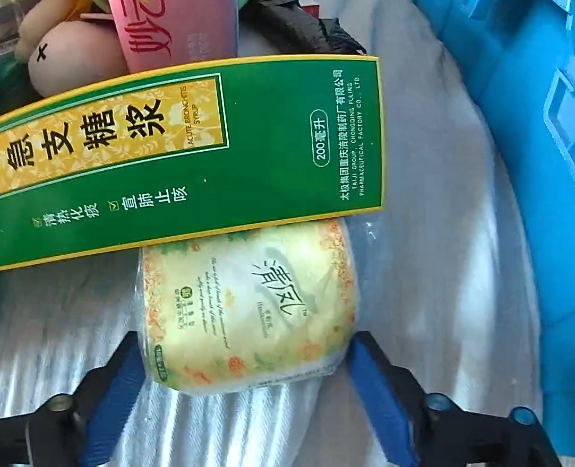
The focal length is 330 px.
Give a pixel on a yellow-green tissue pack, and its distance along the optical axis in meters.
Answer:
(250,305), 0.096 meters

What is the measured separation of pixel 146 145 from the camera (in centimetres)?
8.8

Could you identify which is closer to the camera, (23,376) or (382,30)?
(23,376)

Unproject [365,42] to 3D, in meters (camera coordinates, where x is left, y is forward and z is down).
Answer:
(-0.060, 0.208, -0.140)

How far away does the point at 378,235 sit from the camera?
0.456 feet

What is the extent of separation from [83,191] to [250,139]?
55mm

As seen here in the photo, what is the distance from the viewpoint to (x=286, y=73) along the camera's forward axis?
89mm

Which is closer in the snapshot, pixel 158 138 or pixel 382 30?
pixel 158 138

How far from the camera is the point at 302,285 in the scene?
0.330 feet

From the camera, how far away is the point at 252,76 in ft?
0.285

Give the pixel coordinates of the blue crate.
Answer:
[574,72]

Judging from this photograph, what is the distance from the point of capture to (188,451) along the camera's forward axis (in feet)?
0.318

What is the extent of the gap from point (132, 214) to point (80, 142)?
2.9cm

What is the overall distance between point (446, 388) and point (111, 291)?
143 millimetres

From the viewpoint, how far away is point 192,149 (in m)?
0.092

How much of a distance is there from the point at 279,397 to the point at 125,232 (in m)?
0.079

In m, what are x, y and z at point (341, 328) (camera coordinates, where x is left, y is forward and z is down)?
(-0.018, 0.101, 0.030)

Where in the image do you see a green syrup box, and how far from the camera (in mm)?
(171,162), 92 mm

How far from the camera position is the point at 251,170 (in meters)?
0.098

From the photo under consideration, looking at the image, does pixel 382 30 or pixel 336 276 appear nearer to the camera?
pixel 336 276
